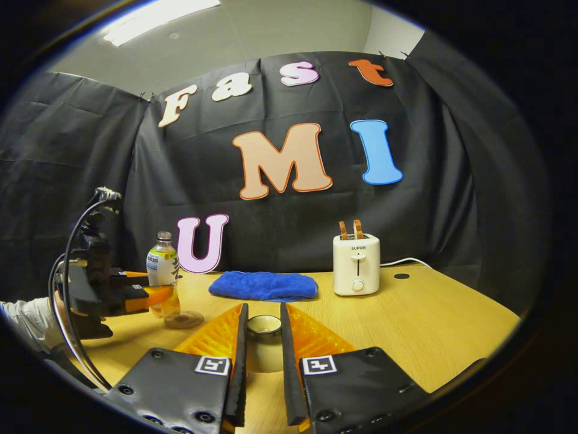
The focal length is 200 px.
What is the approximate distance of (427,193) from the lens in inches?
24.18

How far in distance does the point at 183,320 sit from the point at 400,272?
27.24 inches

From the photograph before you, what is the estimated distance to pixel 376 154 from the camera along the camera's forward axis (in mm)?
672

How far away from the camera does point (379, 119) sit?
67.2cm

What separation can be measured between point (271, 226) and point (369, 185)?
16.77 inches

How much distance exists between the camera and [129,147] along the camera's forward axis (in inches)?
34.01

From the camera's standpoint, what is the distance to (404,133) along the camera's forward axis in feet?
2.107

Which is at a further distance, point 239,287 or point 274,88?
point 274,88

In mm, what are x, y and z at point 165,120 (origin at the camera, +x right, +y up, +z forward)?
(-759, 715, 900)

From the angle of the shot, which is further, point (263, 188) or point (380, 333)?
point (263, 188)

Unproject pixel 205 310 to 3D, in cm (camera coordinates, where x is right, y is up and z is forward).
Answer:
(-20.7, -27.2, 41.0)

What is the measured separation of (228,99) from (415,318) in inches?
48.59

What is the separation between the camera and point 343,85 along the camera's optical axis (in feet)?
2.332

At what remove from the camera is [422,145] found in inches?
24.25

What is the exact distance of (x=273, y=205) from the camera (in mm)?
760

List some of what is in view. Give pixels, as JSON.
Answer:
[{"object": "sleeve", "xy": [30, 319]}]

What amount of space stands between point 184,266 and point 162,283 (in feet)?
1.980

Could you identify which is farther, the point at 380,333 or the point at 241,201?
the point at 241,201
